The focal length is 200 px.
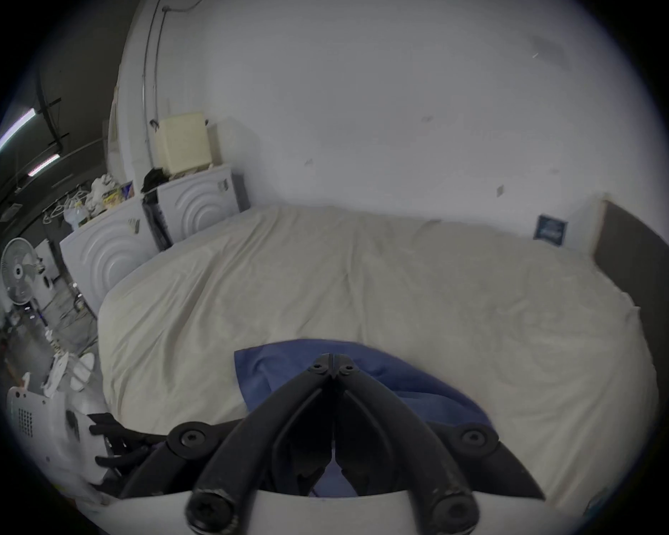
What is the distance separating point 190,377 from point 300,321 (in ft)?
0.782

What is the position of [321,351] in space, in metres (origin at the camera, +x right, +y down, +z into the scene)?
(-0.022, 0.136, 0.311)

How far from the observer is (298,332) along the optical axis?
355 mm

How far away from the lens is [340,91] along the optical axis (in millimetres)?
744

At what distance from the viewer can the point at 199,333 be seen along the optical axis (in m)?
0.356

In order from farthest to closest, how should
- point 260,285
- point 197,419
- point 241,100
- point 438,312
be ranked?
1. point 241,100
2. point 260,285
3. point 438,312
4. point 197,419

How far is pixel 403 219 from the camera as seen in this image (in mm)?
813

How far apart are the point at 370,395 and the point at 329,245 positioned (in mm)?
590

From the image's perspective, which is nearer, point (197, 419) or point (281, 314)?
point (197, 419)

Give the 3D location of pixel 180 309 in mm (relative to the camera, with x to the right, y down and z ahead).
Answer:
(-398, 109, 421)

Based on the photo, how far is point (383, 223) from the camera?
0.782 m

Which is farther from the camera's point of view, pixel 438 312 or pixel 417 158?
pixel 417 158

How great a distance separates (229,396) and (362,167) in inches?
39.68

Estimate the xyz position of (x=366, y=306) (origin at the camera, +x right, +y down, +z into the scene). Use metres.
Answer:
(0.063, 0.078, 0.397)

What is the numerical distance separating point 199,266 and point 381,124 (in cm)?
95.4

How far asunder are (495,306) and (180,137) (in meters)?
1.829

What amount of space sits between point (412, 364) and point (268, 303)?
31.5 cm

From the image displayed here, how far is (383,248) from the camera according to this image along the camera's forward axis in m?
0.596

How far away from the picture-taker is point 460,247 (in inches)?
22.37

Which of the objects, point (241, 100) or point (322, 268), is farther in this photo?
point (241, 100)

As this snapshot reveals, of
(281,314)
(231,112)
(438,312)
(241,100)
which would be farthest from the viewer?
(231,112)

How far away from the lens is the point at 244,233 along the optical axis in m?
0.813

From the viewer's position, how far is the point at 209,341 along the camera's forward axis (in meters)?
0.339
